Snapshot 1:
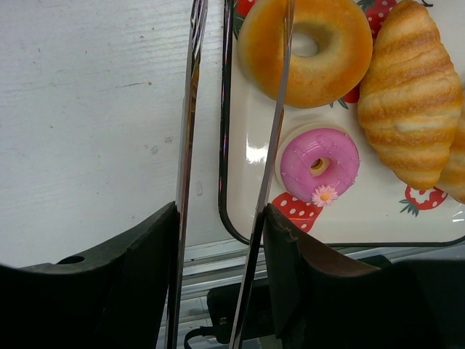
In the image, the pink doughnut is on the right.
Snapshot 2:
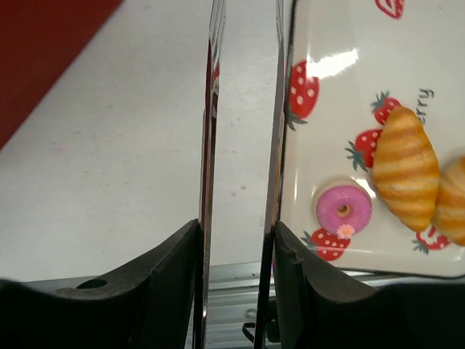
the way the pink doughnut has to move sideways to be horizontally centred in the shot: left.
